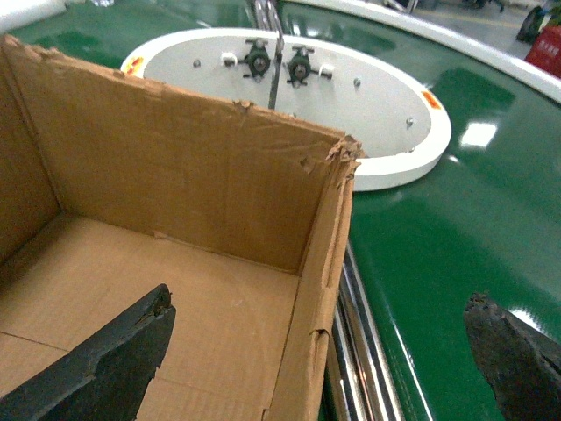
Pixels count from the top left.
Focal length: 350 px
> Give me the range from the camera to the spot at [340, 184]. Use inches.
9.9
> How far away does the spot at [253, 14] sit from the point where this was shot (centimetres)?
111.6
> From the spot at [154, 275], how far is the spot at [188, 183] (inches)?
4.4
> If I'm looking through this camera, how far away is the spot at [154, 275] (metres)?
0.381
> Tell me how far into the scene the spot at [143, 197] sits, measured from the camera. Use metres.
0.376
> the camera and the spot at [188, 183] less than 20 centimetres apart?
no
